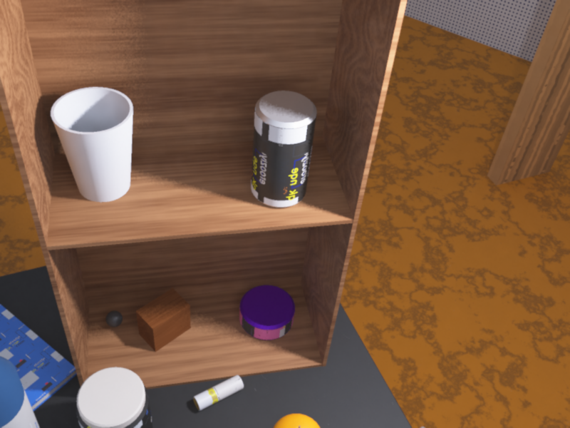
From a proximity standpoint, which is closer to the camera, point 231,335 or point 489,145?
point 231,335

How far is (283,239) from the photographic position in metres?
0.98

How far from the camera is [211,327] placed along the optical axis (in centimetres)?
99.4

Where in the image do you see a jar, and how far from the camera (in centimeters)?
(113,401), 79.0 centimeters

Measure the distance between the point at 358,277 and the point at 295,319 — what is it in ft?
3.39

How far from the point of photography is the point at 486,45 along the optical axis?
123.33 inches

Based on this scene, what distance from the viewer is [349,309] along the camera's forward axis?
6.348ft

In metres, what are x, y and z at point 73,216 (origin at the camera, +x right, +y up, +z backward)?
(-0.235, -0.003, -0.716)

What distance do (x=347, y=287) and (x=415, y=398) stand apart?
0.40m

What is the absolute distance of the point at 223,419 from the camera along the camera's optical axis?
0.89m

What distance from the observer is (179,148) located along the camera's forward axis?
0.81m

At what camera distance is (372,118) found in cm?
65.2

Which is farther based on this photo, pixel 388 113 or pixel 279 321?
pixel 388 113

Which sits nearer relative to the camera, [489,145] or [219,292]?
[219,292]

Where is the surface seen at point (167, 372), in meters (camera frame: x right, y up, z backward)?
(-0.170, -0.228, -0.933)

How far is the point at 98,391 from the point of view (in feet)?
2.62

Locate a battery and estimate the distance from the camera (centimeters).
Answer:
(218, 392), 90.0 centimeters

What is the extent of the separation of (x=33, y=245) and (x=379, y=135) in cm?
134.2

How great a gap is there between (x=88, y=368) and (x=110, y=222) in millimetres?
314
